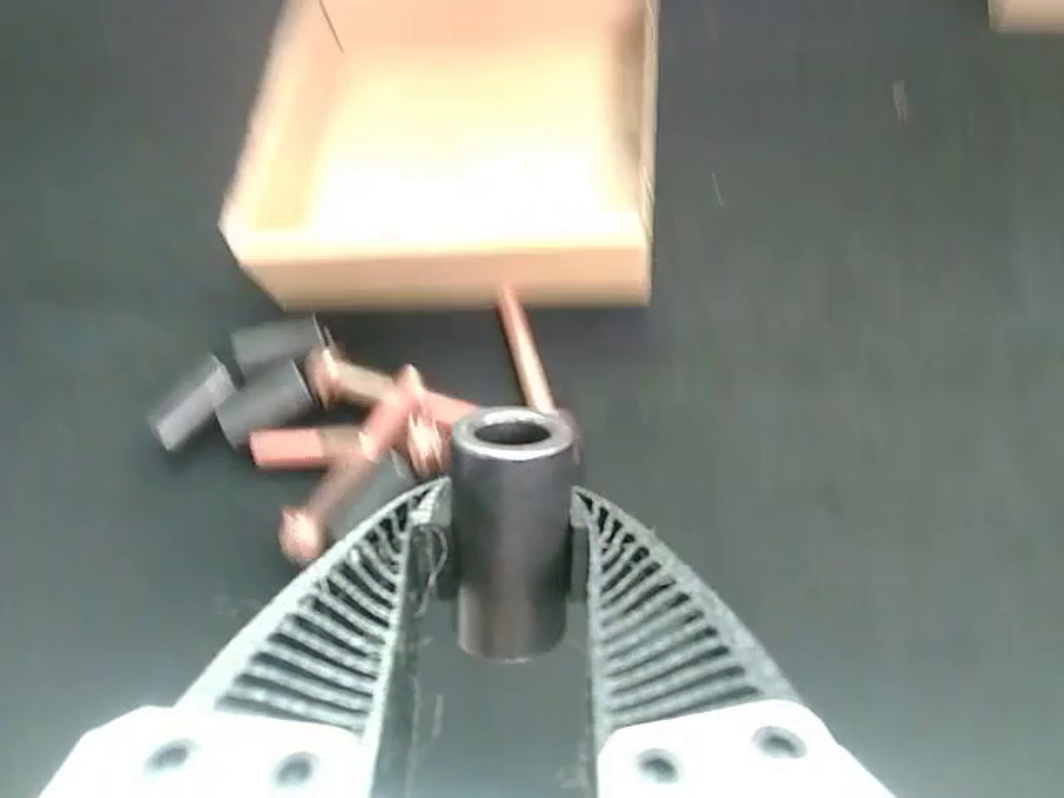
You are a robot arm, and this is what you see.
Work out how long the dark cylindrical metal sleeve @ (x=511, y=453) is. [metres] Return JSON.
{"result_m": 0.041}

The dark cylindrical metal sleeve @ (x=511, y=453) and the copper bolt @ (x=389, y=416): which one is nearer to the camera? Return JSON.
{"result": "dark cylindrical metal sleeve"}

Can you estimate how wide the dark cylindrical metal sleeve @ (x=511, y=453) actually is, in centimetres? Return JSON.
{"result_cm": 1.8}

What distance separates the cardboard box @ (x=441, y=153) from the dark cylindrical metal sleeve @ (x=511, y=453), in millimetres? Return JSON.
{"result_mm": 284}

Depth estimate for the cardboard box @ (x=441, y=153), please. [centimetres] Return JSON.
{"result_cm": 36.4}

